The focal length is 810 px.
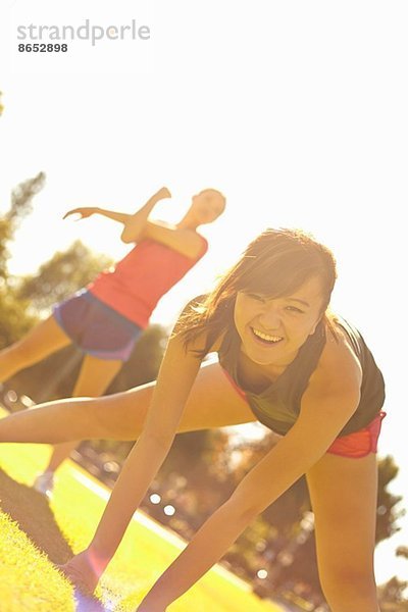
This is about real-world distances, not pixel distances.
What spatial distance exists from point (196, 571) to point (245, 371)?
92 cm

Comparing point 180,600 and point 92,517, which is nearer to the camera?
point 180,600

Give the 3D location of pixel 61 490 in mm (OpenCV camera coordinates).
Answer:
(-1222, 1581, 6992)

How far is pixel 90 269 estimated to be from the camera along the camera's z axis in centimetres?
6412

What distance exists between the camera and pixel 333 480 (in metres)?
3.95

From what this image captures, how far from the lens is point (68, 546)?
4.45 meters

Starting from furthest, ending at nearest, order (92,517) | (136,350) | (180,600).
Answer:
1. (136,350)
2. (92,517)
3. (180,600)

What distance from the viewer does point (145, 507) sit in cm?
1648

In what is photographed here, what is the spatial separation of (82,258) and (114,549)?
6243 cm

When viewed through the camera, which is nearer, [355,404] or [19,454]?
[355,404]

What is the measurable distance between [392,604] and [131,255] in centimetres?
2829

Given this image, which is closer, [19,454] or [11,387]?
[19,454]

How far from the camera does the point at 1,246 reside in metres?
36.2

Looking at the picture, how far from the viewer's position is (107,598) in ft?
11.9

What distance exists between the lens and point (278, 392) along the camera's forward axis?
3529 millimetres

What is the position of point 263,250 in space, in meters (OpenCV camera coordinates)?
(0.23, -0.22, 3.17)

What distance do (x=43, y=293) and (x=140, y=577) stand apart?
60461 mm

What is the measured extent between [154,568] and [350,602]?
2.11 metres

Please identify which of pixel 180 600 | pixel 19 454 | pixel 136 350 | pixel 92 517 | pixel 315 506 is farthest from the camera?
pixel 136 350

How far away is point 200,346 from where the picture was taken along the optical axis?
11.4 feet

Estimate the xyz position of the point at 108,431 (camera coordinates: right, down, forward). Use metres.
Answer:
(-0.54, 0.71, 4.57)

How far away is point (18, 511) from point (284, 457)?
169 cm

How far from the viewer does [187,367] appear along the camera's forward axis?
3473 millimetres
